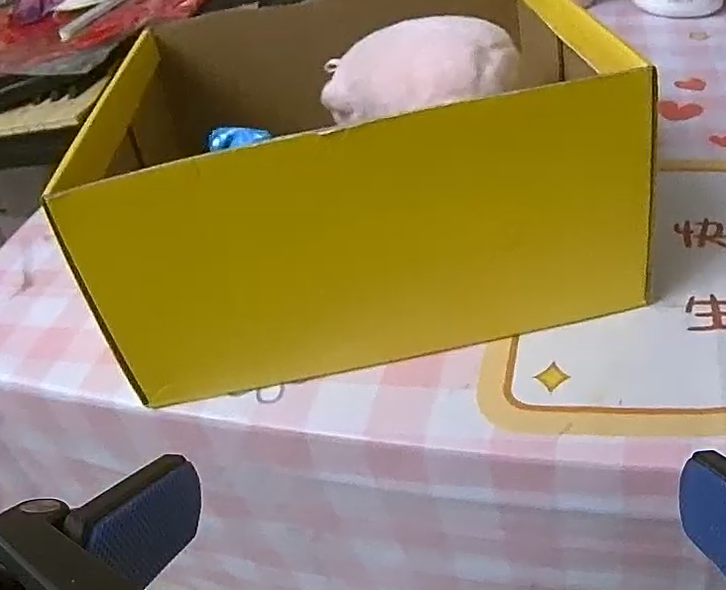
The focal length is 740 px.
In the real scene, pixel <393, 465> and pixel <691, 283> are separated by 16.6 cm, point to point.
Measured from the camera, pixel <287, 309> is 30.5 cm away.
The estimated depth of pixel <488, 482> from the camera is 28.9 cm.
